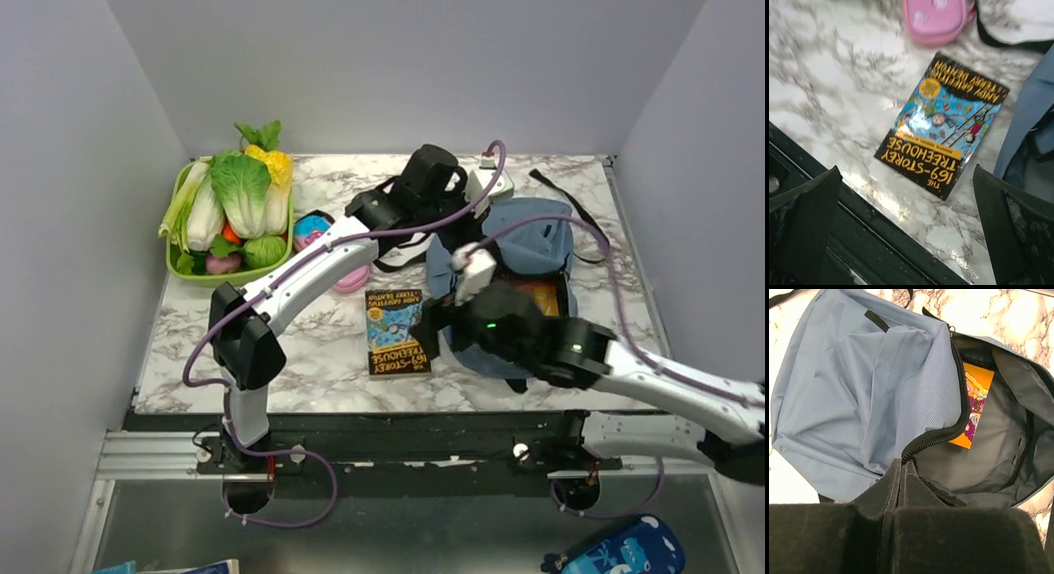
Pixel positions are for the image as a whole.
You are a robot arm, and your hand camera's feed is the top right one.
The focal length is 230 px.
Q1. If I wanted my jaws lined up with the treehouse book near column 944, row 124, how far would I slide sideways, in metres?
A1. 0.051 to the right

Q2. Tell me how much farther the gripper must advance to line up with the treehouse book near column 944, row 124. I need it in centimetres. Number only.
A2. 17.0

